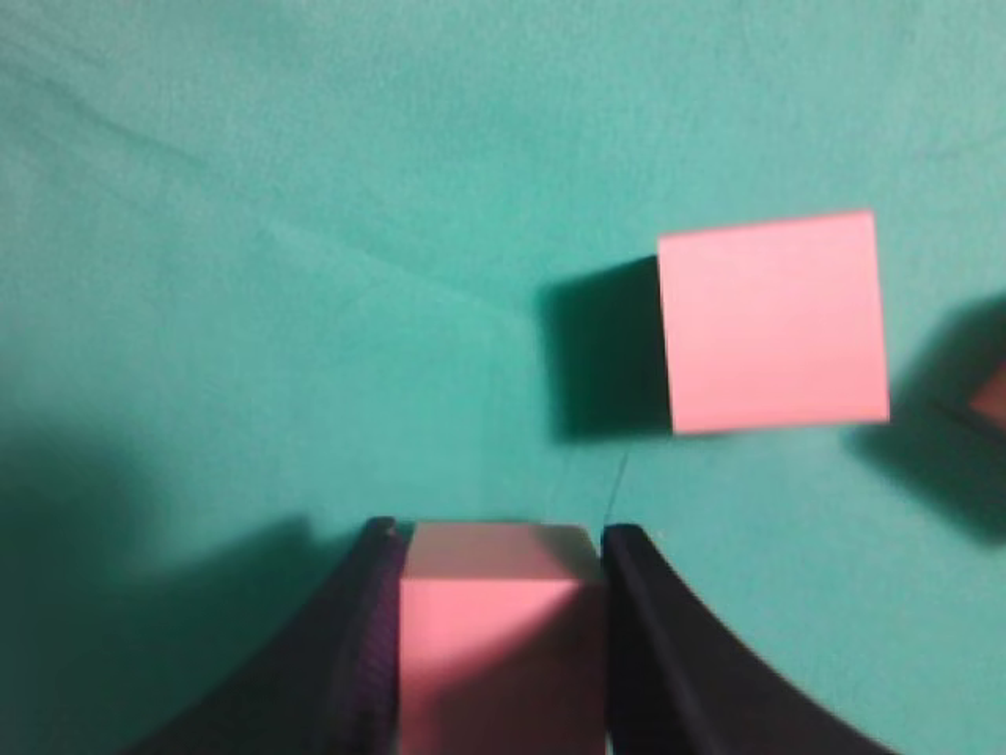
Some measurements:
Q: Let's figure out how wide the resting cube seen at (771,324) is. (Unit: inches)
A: About 1.2 in.
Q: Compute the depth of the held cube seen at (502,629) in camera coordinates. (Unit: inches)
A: Estimated at 4.3 in.
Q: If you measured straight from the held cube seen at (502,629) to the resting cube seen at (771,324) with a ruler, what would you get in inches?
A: Roughly 2.3 in in a straight line.
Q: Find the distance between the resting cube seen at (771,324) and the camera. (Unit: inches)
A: That's 4.5 in.
